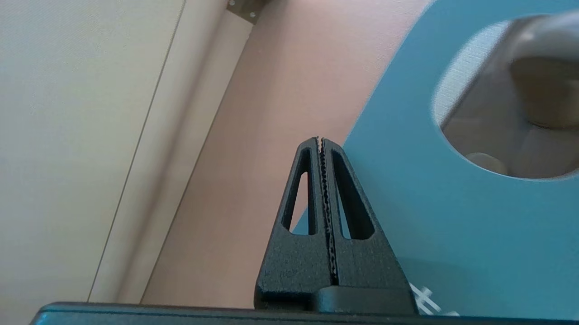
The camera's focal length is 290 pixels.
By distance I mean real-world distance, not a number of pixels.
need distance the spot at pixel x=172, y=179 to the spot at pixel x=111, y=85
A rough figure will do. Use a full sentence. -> The 3D distance between the spot at pixel x=172, y=179 and the spot at pixel x=111, y=85 comes to 18 centimetres.
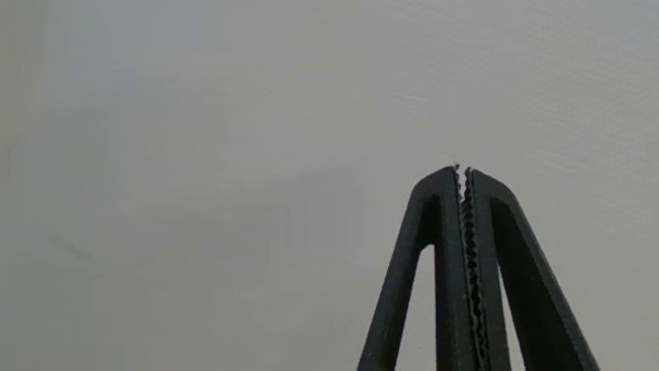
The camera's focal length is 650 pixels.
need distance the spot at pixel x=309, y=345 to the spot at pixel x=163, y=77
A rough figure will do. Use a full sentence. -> The 3D distance between the spot at pixel x=309, y=345 and the spot at pixel x=163, y=77 comes to 9 centimetres.
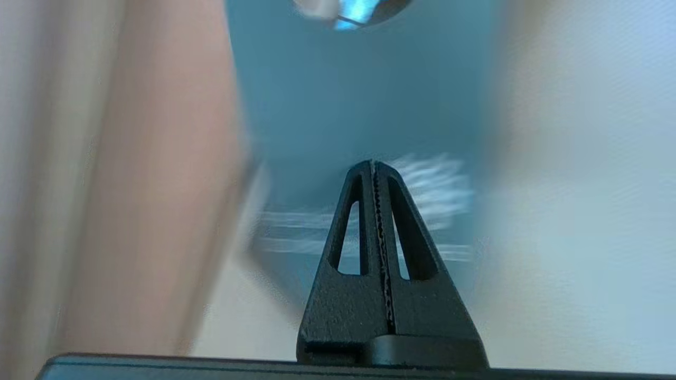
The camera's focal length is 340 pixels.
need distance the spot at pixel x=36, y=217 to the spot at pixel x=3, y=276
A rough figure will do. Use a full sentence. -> The 3D distance between the spot at pixel x=36, y=217 and the spot at pixel x=3, y=276 comes to 8 centimetres.
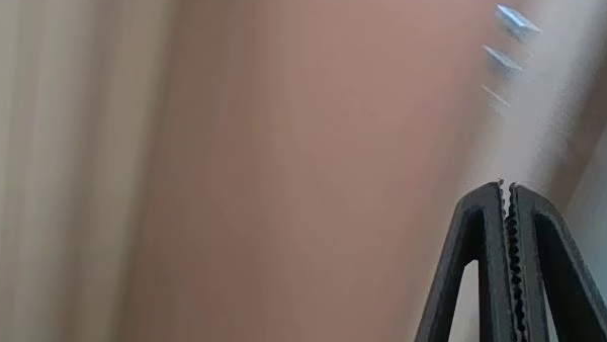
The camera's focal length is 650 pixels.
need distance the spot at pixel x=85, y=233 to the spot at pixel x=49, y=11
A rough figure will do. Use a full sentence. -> The 3D distance between the spot at pixel x=85, y=233 and the spot at pixel x=49, y=11 comes to 17 centimetres.
